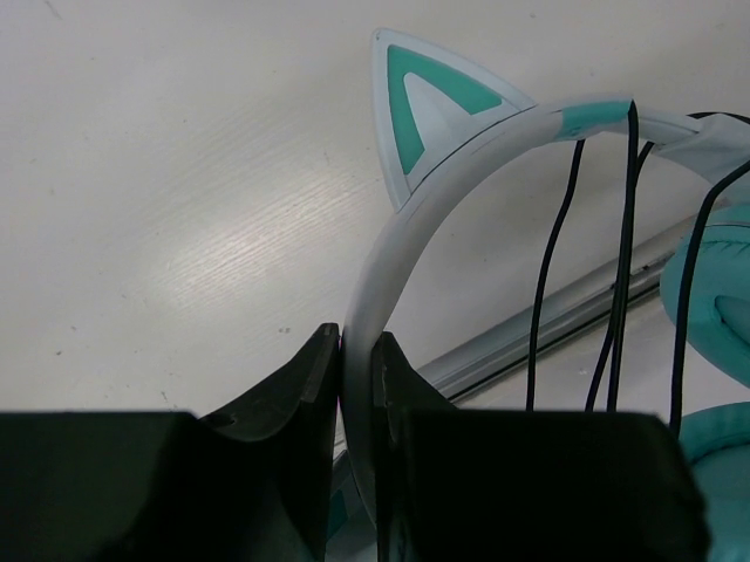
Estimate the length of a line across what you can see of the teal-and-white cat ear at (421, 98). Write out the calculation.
True size ≈ 3.9 cm
Edges: (374, 37), (458, 147)
Size in pixels = √((458 - 374)² + (147 - 37)²) = 138 px
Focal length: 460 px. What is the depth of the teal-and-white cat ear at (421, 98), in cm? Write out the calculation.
Depth = focal length · true size / size in pixels = 460 · 3.9 / 138 = 13.0 cm
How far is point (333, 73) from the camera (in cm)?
34.4
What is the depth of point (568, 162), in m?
0.35
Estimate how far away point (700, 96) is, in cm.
34.8
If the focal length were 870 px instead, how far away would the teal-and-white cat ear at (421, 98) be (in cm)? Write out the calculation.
Depth = focal length · true size / size in pixels = 870 · 3.9 / 138 = 24.6 cm
